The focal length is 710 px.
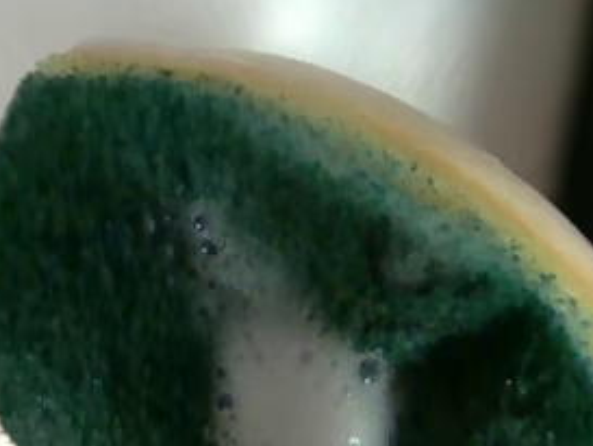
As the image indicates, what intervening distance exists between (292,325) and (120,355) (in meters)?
0.018

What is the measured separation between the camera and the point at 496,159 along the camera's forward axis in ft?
0.459

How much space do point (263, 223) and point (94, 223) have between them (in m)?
0.018

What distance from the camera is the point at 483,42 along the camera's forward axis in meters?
0.139

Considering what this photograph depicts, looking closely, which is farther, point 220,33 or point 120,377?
point 220,33

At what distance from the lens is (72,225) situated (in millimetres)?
73

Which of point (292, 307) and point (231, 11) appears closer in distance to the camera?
point (292, 307)

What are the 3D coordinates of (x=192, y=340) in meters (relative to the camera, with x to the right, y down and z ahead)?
(-0.011, 0.012, 0.072)

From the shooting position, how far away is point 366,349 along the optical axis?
0.071 meters

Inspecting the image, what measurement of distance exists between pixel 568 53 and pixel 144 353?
106 mm

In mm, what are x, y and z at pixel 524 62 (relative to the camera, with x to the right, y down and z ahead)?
(43, -31, 139)

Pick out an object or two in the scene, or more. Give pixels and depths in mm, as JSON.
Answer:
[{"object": "soapy green-and-yellow sponge", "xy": [305, 307], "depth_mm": 71}]

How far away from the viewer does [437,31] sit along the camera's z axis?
138 mm

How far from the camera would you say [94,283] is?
0.240ft

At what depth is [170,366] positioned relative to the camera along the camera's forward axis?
0.235 ft

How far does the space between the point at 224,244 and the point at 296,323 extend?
0.035 ft

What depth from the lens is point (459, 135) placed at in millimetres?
139
